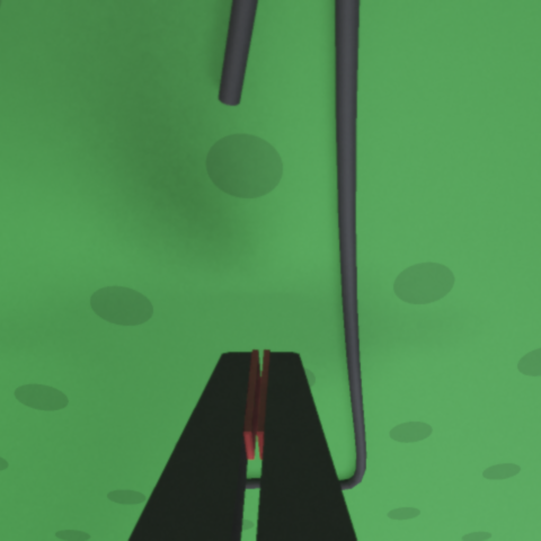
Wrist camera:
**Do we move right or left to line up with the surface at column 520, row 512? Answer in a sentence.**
Horizontally, the surface at column 520, row 512 is offset from the gripper to the right.

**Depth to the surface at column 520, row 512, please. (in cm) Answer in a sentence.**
From where the picture was taken, the surface at column 520, row 512 is about 25.5 cm away.

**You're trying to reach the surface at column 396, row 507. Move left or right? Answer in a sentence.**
Relative to my fingers, the surface at column 396, row 507 is on my right.

